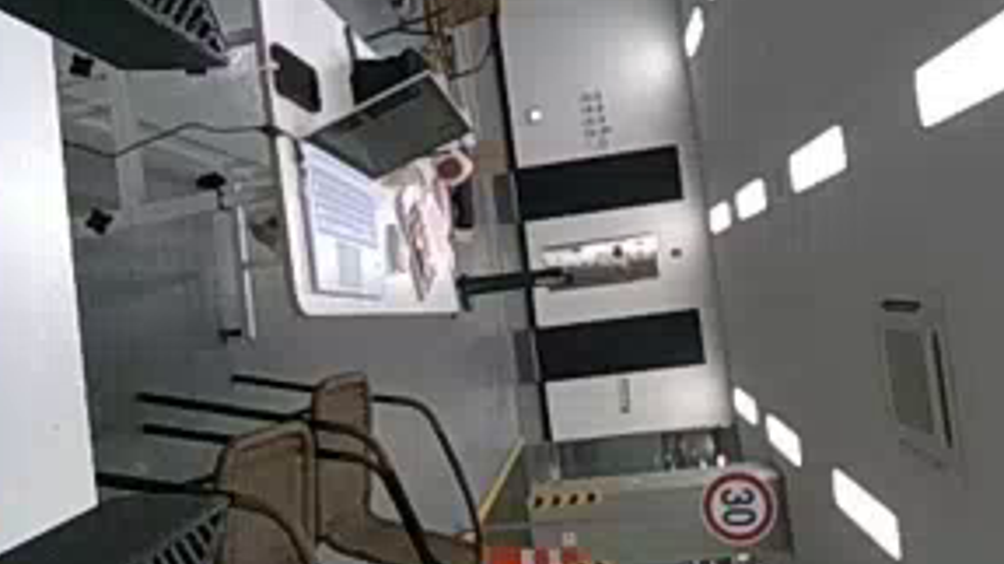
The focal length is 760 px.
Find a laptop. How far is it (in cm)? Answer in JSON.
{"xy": [407, 120], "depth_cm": 131.4}
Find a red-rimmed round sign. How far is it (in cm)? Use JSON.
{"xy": [736, 513], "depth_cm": 468.7}
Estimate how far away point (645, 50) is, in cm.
783.6
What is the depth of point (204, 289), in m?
2.23
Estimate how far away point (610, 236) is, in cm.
812.6
